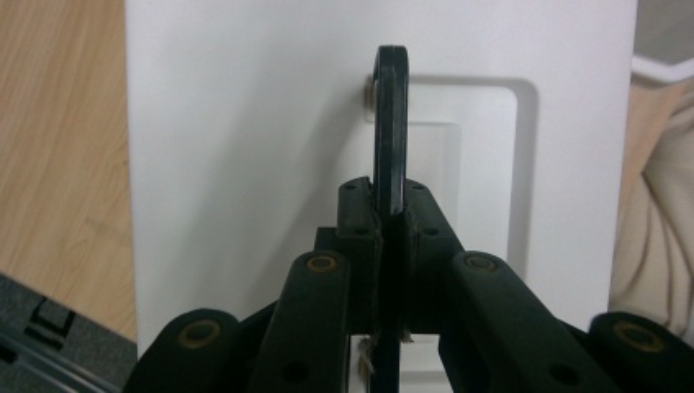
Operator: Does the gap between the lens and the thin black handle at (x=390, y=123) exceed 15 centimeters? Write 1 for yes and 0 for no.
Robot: 0
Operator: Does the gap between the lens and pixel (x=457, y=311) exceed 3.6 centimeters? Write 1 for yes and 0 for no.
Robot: 1
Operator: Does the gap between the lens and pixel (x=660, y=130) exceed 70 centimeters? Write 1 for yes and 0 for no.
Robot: 0
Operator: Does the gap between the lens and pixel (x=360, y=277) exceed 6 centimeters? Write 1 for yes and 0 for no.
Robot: 1
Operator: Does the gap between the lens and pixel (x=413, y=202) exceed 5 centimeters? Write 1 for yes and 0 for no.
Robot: 1
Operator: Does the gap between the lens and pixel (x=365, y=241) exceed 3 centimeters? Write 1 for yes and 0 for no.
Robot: 1
